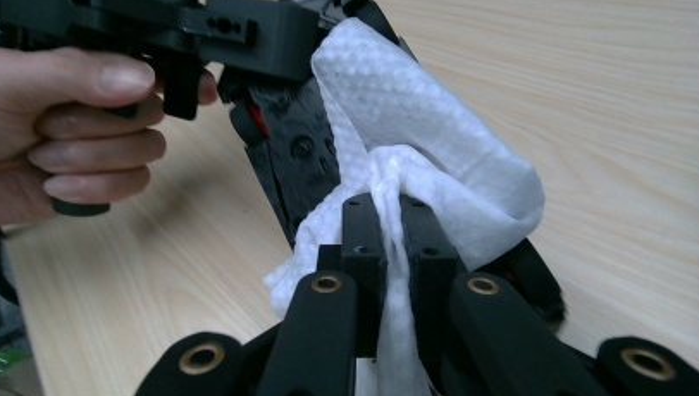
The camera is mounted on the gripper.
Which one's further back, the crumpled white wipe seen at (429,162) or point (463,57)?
Point (463,57).
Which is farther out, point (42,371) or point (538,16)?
Point (538,16).
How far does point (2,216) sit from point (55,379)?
Around 80 mm.
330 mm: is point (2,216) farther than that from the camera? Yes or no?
No.
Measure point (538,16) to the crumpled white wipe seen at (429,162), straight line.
Around 232 mm.
